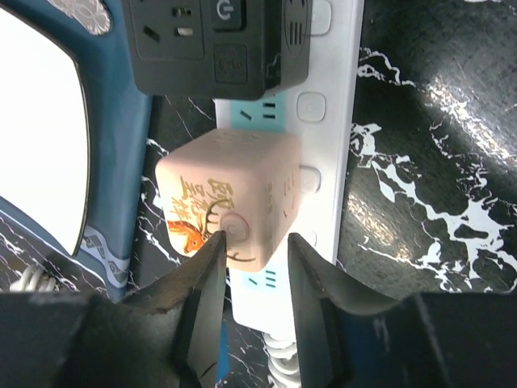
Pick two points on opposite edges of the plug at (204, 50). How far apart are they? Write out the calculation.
Physical size: about 7.8 cm
Edges: (130, 50), (308, 50)
Apparent size = 308 - 130 = 178 px
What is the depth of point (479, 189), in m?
0.181
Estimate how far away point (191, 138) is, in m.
0.243
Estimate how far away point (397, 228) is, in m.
0.210
